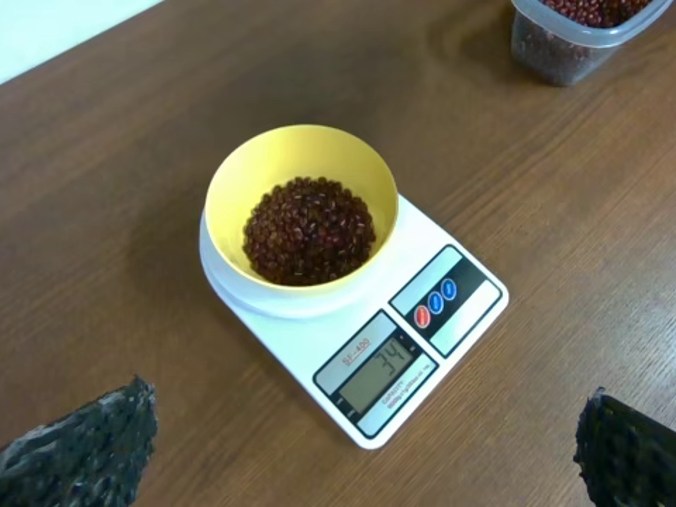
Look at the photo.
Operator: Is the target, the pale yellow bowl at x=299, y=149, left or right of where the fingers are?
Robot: Left
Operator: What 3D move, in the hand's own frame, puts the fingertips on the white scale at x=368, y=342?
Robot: 0.3 cm to the left; 11.9 cm down; 18.2 cm forward
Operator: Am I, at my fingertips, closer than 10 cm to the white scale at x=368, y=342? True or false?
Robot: False
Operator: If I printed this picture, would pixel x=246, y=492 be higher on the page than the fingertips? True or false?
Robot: False
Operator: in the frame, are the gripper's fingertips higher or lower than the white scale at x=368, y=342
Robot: Lower
